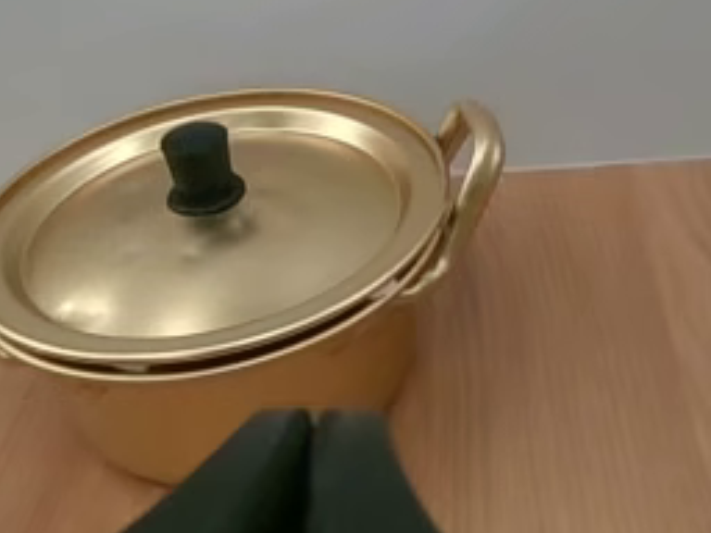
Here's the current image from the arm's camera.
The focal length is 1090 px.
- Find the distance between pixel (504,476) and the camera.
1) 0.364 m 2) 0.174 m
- 1) 0.364 m
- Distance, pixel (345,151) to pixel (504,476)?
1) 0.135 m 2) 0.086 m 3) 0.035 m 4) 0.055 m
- 1) 0.135 m
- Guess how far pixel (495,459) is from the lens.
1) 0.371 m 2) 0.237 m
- 1) 0.371 m
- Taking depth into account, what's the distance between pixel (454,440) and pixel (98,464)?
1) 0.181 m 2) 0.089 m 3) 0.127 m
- 3) 0.127 m
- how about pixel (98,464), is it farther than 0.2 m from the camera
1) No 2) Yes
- 2) Yes
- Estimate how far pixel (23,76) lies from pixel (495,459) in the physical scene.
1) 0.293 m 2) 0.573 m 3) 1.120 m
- 1) 0.293 m
